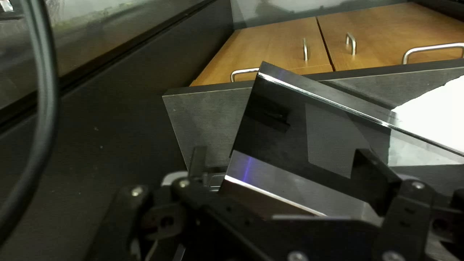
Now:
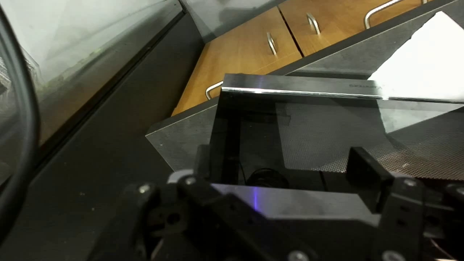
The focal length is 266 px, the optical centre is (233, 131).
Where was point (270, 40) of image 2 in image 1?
[305, 46]
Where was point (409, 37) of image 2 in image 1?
[443, 84]
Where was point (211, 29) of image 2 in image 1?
[244, 17]
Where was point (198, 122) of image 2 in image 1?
[217, 100]
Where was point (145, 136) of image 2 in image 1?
[162, 97]
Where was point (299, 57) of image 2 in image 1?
[330, 70]
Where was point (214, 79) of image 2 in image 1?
[239, 65]
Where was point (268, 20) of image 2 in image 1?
[304, 27]
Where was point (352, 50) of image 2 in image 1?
[386, 79]
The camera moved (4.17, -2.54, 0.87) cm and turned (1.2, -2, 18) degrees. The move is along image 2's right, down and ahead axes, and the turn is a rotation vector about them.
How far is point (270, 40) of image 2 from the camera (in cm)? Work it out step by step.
Same point in image 1: (305, 46)
Lens distortion: small
Corrected for the turn = (305, 46) rotated by (-1.2, 2, -18) degrees = (285, 32)
Shift in x = 285 − 270 = 15 px
Pixels from centre = 285 − 233 = 52 px
Depth = (focal length × move right − pixels from centre × move ahead) ÷ shift = (266 × 4.17 − 52 × 0.87) ÷ 15 = (1109.22 − 45.24) ÷ 15 = 1063.98 ÷ 15 = 70.9 cm
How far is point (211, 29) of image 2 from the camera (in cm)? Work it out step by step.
Same point in image 1: (244, 17)
Lens distortion: small
Corrected for the turn = (244, 17) rotated by (-1.2, 2, -18) degrees = (218, 24)
Shift in x = 218 − 211 = 7 px, too small to triangulate
Depth ≈ 132.7 cm
